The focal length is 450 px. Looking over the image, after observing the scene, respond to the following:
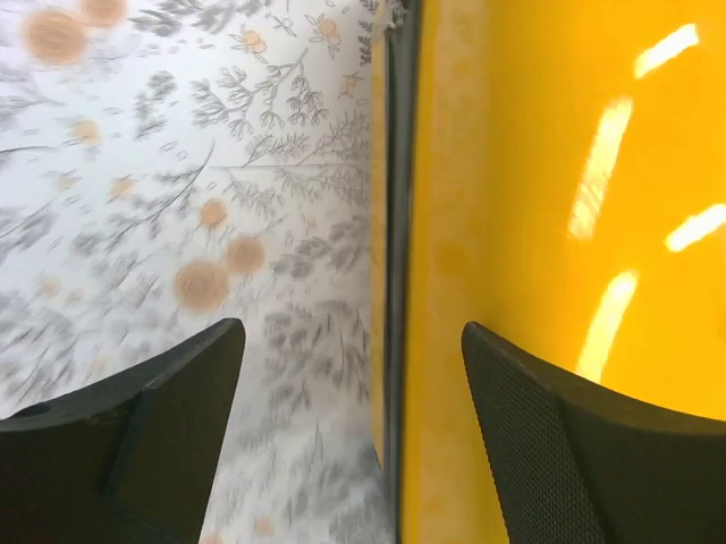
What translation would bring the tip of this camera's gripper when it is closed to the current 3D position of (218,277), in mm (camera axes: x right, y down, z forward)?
(-102, -17, 189)

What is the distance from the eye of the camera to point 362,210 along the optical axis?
0.352m

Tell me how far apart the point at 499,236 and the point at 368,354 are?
0.233 metres

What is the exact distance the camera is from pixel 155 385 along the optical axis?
8.8 centimetres

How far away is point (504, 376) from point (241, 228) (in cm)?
26.8

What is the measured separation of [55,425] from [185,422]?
42 millimetres

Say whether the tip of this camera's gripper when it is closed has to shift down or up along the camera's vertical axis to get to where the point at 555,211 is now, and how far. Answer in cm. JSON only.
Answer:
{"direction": "up", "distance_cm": 3.8}

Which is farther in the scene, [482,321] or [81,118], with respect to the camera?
[81,118]

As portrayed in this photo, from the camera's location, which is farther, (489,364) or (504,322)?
(504,322)

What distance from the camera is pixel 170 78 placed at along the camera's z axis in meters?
0.324

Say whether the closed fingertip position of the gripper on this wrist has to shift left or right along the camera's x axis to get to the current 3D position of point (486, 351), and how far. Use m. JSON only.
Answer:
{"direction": "right", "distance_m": 0.038}

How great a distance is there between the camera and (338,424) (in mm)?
360

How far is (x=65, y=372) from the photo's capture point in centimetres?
32.6

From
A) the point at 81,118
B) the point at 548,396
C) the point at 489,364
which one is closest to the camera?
the point at 548,396

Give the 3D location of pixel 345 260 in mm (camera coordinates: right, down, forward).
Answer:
(-7, -13, 352)

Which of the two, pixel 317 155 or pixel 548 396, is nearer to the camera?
pixel 548 396

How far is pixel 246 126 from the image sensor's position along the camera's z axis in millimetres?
334

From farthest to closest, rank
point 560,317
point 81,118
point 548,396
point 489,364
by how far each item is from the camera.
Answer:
point 81,118, point 560,317, point 489,364, point 548,396

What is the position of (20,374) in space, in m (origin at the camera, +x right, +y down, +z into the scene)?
(-0.244, 0.072, 0.322)

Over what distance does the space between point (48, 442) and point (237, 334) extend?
91 mm

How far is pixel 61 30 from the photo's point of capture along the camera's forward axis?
1.020ft

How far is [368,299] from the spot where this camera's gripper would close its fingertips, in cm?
20.8

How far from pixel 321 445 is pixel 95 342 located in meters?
0.190

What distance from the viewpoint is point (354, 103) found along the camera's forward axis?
34.6 cm

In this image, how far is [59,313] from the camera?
1.060 feet

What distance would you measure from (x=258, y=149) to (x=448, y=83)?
0.227 metres

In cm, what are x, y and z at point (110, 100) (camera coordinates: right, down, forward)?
(-17.6, -12.7, 31.9)
